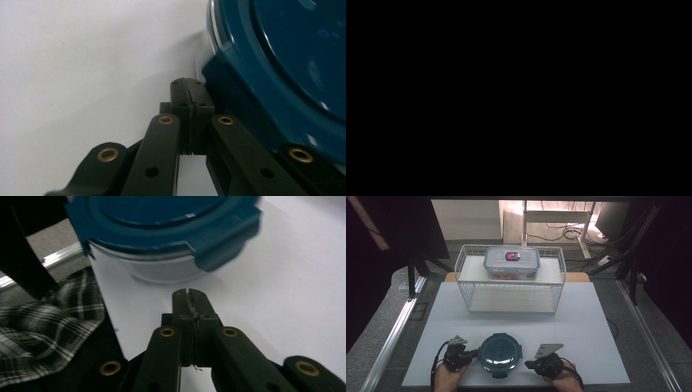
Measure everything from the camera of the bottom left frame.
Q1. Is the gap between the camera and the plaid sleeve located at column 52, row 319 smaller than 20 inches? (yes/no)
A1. yes

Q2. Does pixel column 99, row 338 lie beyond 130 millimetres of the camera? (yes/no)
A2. yes

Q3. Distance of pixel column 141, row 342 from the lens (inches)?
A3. 5.8 inches, roughly.

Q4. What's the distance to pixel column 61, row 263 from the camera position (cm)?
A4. Around 118.1 centimetres.

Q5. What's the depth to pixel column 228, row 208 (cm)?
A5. The depth is 11.5 centimetres.

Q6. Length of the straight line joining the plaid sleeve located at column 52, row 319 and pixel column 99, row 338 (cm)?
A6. Looks like 7.4 centimetres.

